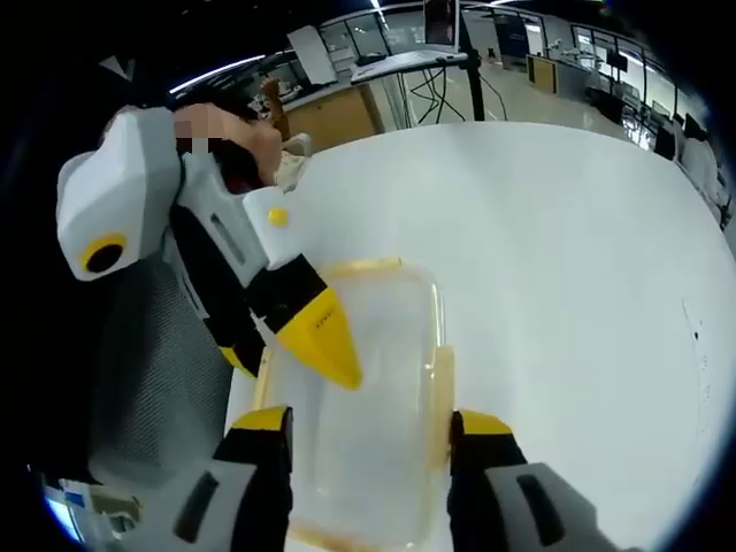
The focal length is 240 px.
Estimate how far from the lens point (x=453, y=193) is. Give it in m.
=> That's 0.278 m.
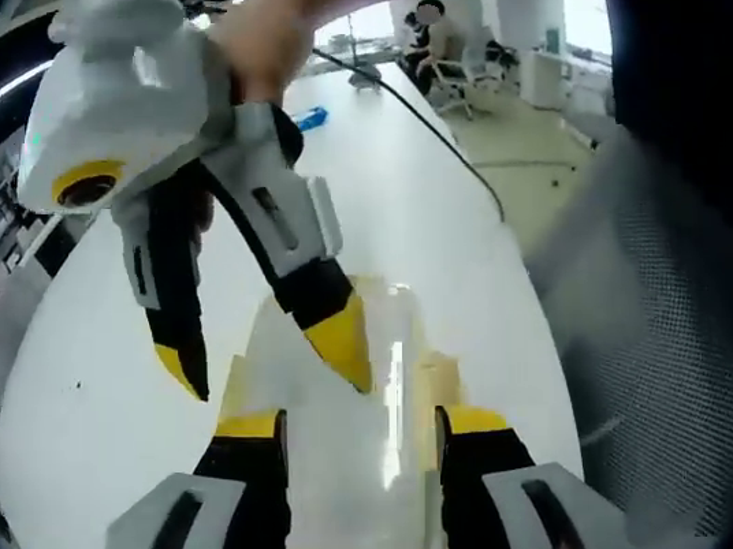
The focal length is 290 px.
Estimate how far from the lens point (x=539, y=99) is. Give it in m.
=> That's 2.533 m.
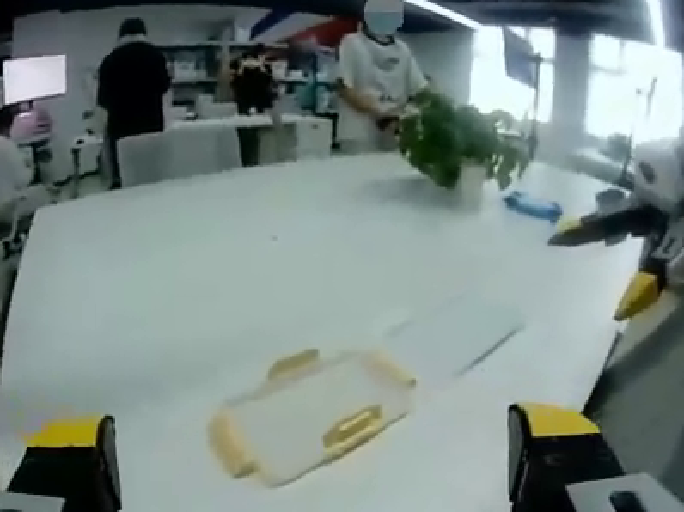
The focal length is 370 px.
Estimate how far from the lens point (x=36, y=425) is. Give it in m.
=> That's 0.240 m.
